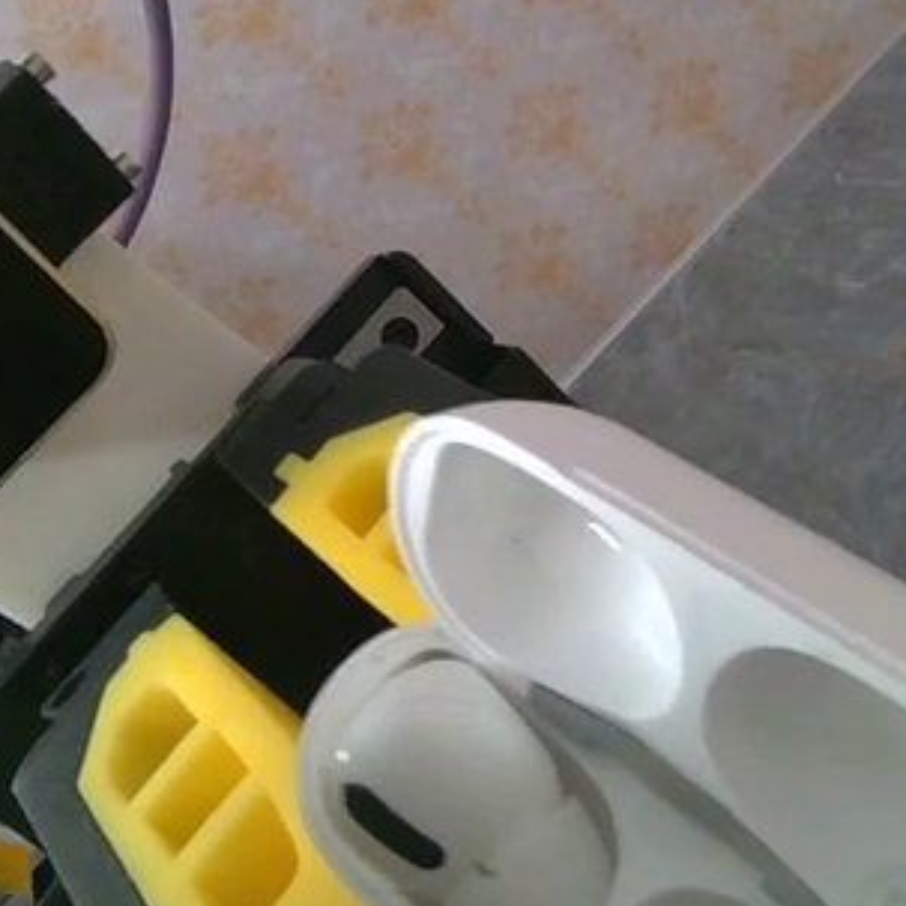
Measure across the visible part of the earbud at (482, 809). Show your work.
Actual size ≈ 1.4 cm
Edges: (403, 889), (545, 748)
Size in pixels = sqrt((545 - 403)^2 + (889 - 748)^2) = 200 px
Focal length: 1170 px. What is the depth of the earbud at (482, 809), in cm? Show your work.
Distance from the camera = focal length * actual size / size in pixels = 1170 * 1.4 / 200 = 8.2 cm
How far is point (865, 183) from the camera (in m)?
0.63
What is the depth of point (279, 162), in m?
0.69
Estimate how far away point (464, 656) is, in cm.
9.1
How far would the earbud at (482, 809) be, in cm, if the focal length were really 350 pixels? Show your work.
Distance from the camera = focal length * actual size / size in pixels = 350 * 1.4 / 200 = 2.4 cm
